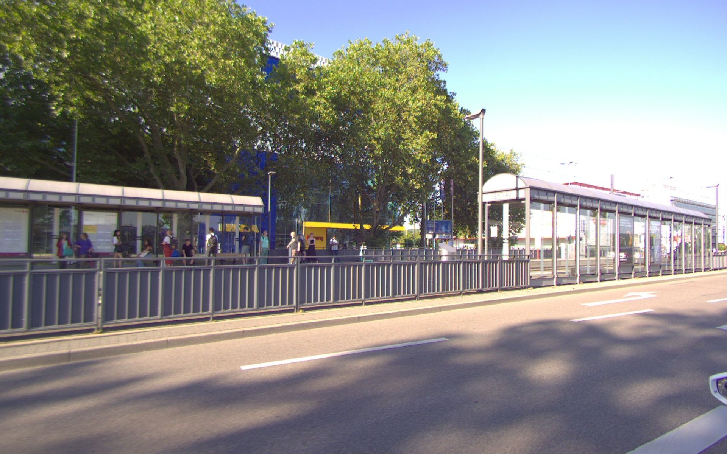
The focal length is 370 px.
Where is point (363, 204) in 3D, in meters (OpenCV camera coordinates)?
(-0.35, -2.77, 41.79)

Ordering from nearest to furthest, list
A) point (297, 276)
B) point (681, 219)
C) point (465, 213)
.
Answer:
point (297, 276)
point (681, 219)
point (465, 213)

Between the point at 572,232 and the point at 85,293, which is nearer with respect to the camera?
the point at 85,293

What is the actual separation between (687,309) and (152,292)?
34.8ft

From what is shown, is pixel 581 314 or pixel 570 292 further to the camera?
pixel 570 292

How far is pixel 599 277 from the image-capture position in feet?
44.1

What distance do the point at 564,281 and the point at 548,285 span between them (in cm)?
132

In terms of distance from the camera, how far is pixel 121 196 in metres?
14.3

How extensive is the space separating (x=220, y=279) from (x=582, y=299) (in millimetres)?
8268

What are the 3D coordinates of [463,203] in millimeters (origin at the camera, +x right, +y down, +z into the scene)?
(12962, -3396, 49841)

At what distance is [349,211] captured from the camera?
3986 cm

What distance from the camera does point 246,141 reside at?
23765mm

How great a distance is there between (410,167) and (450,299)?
23.7m

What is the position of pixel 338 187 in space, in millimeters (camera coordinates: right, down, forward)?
(-3030, -4446, 40723)

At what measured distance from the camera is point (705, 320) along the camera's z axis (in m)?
7.20

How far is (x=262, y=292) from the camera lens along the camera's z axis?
6.33m

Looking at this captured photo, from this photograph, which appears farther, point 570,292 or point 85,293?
point 570,292

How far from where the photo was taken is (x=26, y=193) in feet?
41.8

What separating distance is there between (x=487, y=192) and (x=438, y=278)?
4451 mm

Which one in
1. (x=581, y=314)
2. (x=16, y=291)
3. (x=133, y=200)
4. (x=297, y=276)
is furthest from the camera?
(x=133, y=200)

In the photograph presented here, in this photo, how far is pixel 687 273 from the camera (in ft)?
53.8

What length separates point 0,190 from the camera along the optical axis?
12374mm

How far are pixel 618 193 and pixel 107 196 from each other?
20075mm
